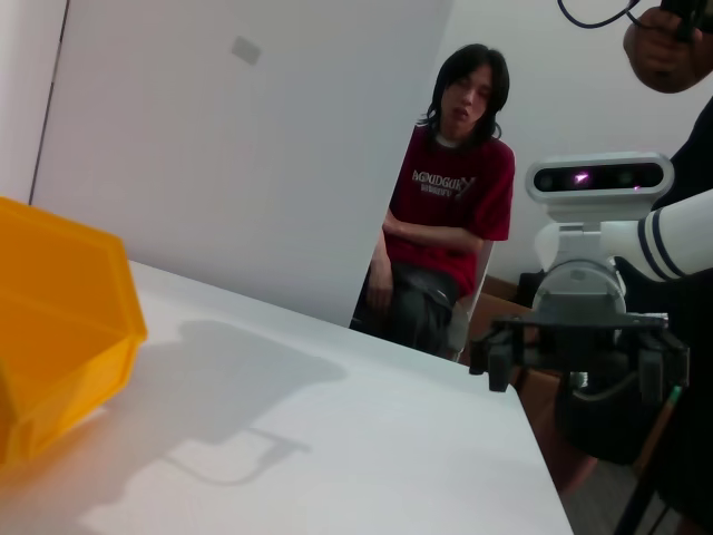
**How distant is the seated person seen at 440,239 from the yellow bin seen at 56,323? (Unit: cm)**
181.2 cm.

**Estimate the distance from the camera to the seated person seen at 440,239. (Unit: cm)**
220.0 cm.

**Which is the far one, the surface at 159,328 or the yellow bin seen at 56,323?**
The surface at 159,328.

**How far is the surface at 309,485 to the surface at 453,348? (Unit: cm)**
148.0 cm.

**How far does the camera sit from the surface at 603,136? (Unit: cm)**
287.5 cm.

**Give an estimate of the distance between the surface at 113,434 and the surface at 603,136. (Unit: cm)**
279.5 cm.

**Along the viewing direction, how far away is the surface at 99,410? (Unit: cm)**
47.6 cm.

